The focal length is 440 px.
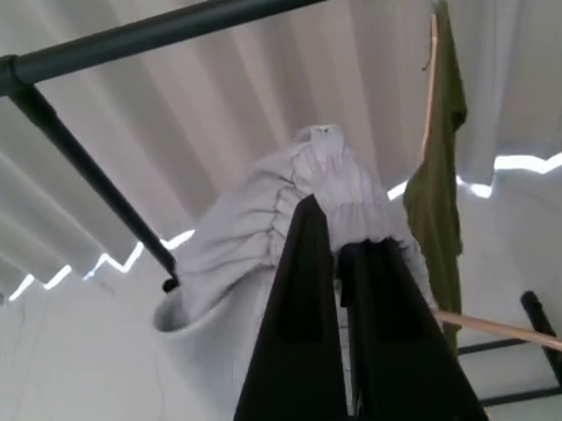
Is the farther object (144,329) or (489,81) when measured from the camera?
(144,329)

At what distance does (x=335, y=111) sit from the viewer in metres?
1.316

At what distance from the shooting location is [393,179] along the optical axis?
1555 millimetres

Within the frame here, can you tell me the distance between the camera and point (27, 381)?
4.964 feet

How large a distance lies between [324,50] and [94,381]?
126.7cm

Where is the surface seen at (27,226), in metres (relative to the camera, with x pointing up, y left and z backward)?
(-0.056, 0.853, -1.494)

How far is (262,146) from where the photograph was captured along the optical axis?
139.0 cm

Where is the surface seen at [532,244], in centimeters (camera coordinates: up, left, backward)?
(-10.7, -79.5, -135.2)

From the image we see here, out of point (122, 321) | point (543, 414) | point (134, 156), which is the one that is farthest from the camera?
point (122, 321)

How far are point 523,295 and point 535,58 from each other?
0.685 metres

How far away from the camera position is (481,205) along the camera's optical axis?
149.2cm

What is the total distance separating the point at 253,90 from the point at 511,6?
686 millimetres

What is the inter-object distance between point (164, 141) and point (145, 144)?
0.056 meters

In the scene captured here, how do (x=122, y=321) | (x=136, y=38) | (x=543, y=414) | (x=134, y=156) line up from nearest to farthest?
(x=136, y=38), (x=543, y=414), (x=134, y=156), (x=122, y=321)

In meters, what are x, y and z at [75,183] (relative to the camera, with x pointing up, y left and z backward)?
(0.085, 0.650, -1.402)

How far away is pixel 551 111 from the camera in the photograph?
4.531 ft

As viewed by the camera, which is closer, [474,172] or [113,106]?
[113,106]

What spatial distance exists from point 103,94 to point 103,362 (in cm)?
89.4

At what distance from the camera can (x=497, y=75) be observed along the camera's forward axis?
121.6cm

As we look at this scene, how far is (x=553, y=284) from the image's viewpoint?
1.256m

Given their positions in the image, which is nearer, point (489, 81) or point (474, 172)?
point (489, 81)

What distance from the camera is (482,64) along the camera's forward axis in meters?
1.199

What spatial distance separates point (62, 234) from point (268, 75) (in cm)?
94.1
